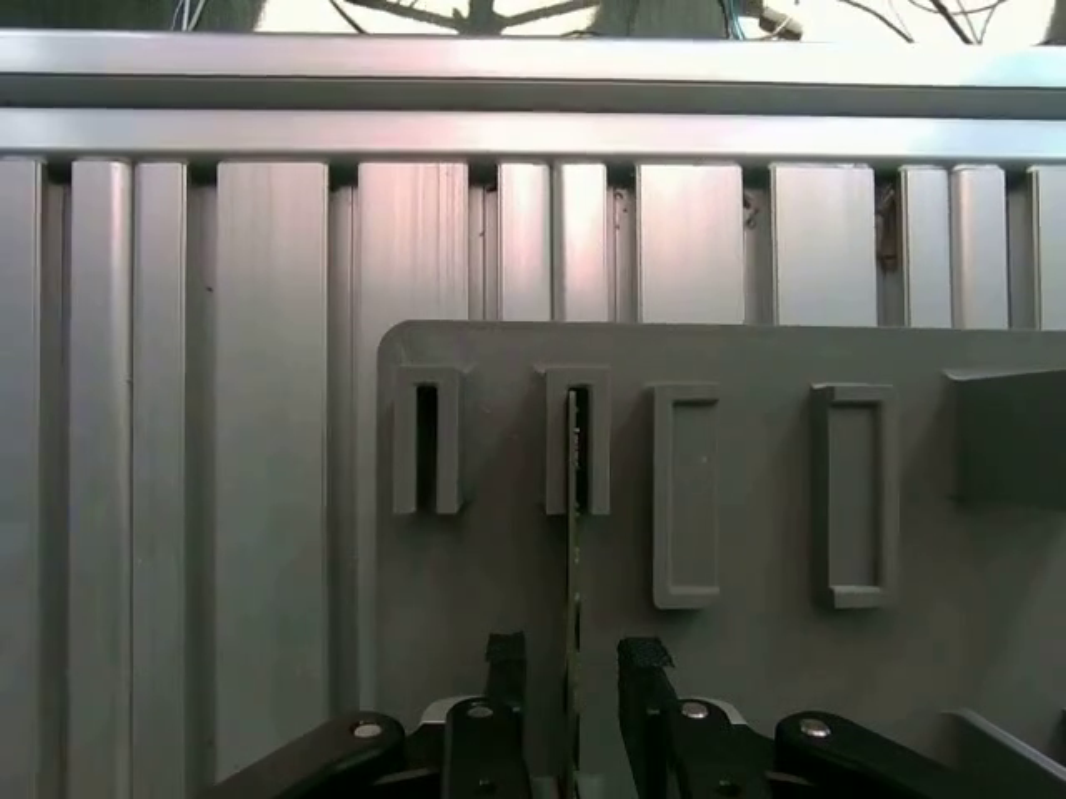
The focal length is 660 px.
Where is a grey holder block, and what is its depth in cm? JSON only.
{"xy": [853, 415], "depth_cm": 17.4}
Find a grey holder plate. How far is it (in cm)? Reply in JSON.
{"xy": [787, 525], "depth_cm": 18.1}
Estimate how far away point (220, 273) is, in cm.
18.5
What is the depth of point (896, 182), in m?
0.195
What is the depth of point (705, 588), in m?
0.171
